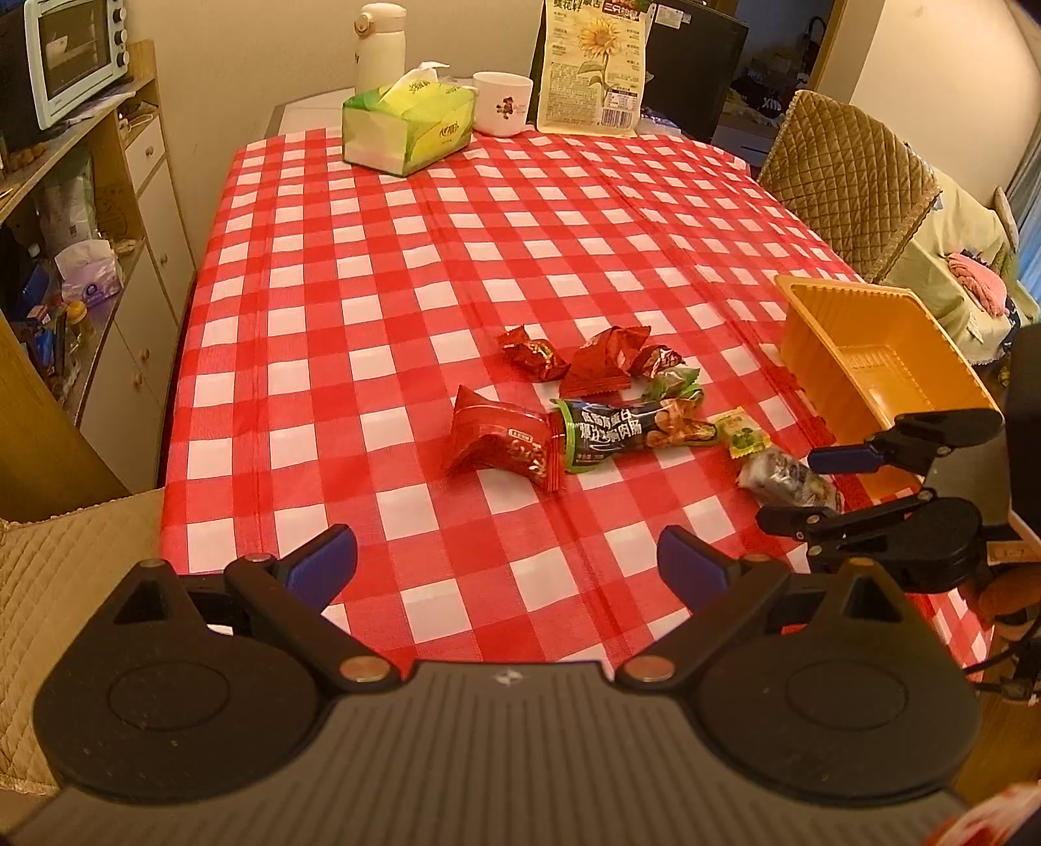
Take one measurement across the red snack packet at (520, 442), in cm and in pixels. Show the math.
True size ~ 6.1 cm
Edge pixels: (451, 428), (560, 450)
Size in pixels = sqrt((560 - 451)**2 + (450 - 428)**2) = 111 px
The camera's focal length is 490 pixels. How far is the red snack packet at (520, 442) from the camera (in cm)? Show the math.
Depth = focal length * true size / size in pixels = 490 * 6.1 / 111 = 26.9 cm
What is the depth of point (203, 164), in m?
1.07
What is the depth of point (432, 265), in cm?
38.3
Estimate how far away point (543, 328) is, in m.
0.35
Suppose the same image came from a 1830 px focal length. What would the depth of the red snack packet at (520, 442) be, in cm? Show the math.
Depth = focal length * true size / size in pixels = 1830 * 6.1 / 111 = 100.6 cm
